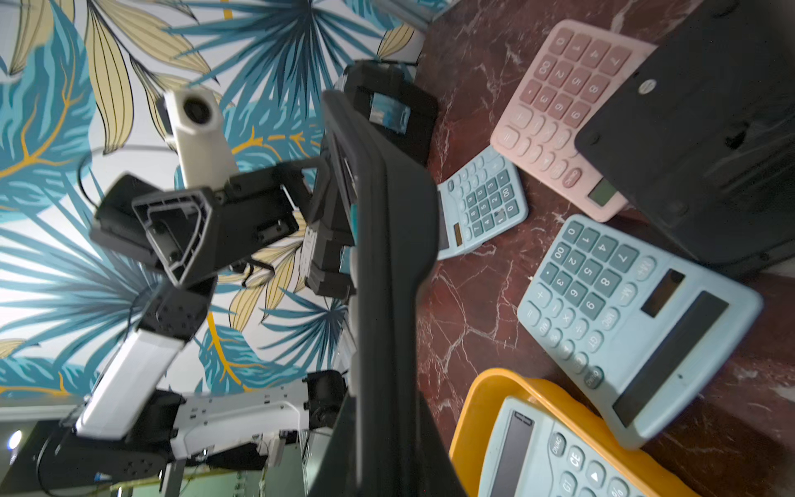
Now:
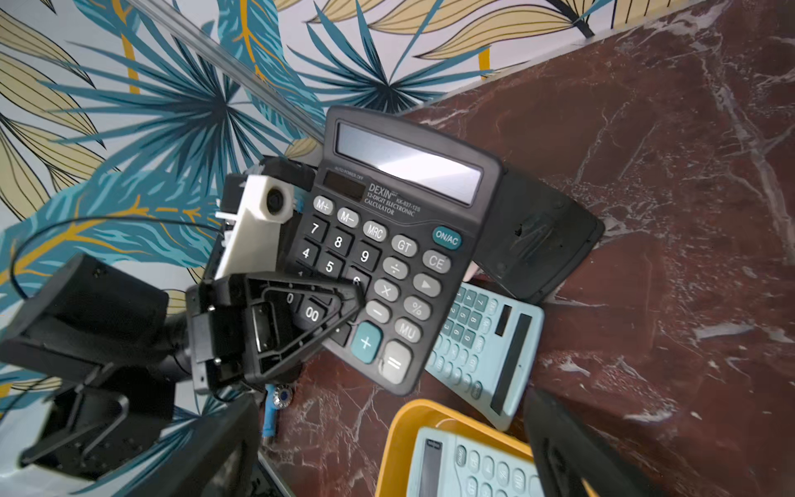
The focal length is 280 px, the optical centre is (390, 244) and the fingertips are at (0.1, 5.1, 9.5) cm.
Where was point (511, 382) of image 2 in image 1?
[657, 392]
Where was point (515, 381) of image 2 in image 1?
[667, 396]
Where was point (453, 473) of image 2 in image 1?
[545, 458]
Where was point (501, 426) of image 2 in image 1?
[625, 443]
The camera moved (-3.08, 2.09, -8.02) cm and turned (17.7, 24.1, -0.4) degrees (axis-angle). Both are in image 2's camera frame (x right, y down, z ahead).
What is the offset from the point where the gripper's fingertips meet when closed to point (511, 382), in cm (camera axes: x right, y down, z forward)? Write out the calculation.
Same point in image 1: (657, 392)
Lens distortion: small
With the camera's turn undone = (657, 392) rotated by (-17.7, -24.1, 0.4) degrees = (518, 466)
Parallax in y = 466 - 382 = 84 px
Pixels from centre = 466 - 244 = 222 px
Depth = (focal length * move down - pixels from centre * move ahead) / parallax = (280 * 2.09 - 222 * (-8.02)) / 84 = (585.2 - (-1780.44)) / 84 = 2365.64 / 84 = 28.2 cm
Right of the camera: about 12.1 cm
Down from the camera: about 13.0 cm
Offset = (right, down, depth) - fingertips = (12.1, 13.0, 28.2) - (0.1, 5.1, 9.5) = (12.0, 7.9, 18.7) cm
Between the fingers? no
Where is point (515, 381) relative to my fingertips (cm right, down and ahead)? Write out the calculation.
Same point in image 1: (667, 396)
Lens distortion: small
With the camera's turn undone = (667, 396) rotated by (-17.7, -24.1, 0.4) degrees = (525, 468)
Parallax in y = 468 - 381 = 87 px
Pixels from centre = 468 - 244 = 224 px
Depth = (focal length * move down - pixels from centre * move ahead) / parallax = (280 * 2.09 - 224 * (-8.02)) / 87 = (585.2 - (-1796.48)) / 87 = 2381.68 / 87 = 27.4 cm
Right of the camera: about 12.3 cm
Down from the camera: about 12.5 cm
Offset = (right, down, depth) - fingertips = (12.3, 12.5, 27.4) - (0.1, 5.1, 9.5) = (12.2, 7.4, 17.9) cm
Between the fingers? no
